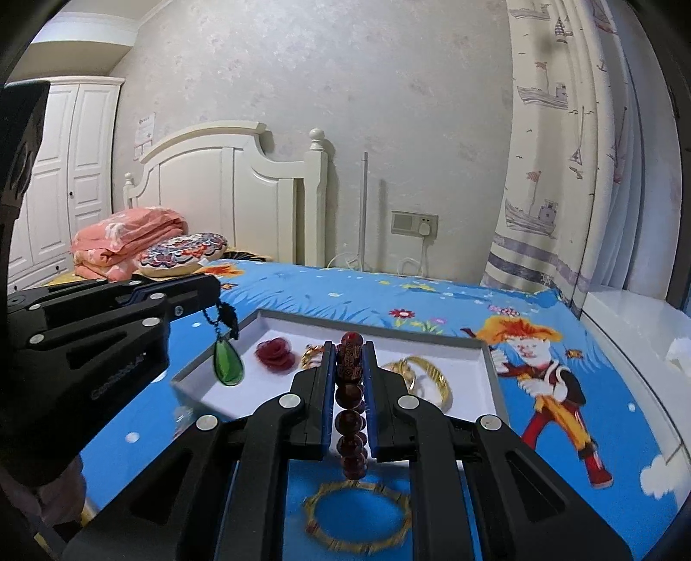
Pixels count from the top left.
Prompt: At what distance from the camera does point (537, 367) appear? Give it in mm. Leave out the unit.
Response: 268

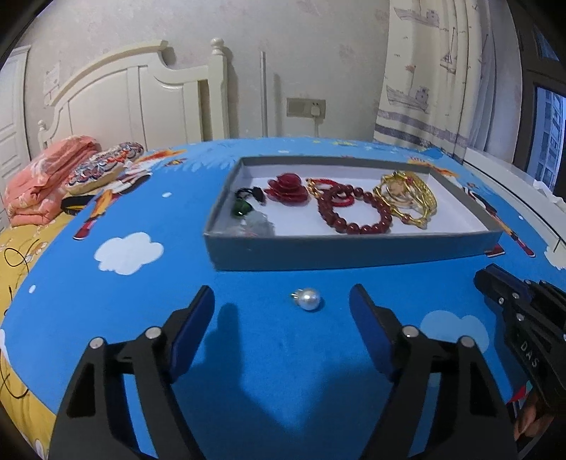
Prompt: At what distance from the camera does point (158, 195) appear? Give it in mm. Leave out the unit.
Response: 266

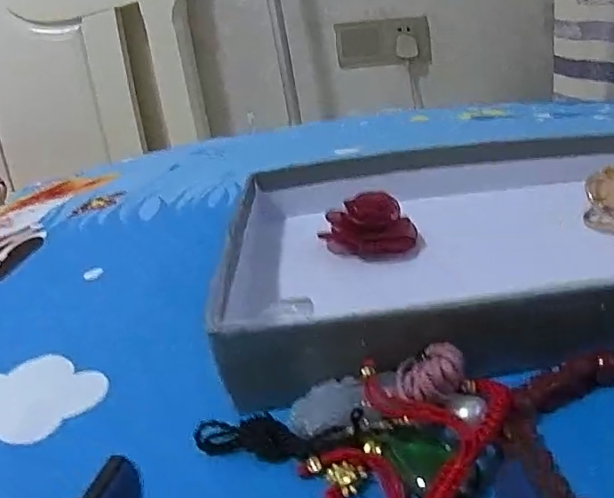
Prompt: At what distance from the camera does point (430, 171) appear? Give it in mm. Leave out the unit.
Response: 316

